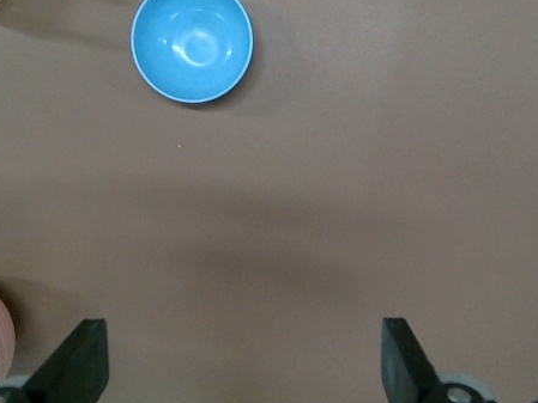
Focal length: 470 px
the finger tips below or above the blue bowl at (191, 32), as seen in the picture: below
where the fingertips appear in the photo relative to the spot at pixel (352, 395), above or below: above
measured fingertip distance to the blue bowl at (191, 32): 43.8 cm
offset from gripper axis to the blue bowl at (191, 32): 9.0 cm left, 16.8 cm up
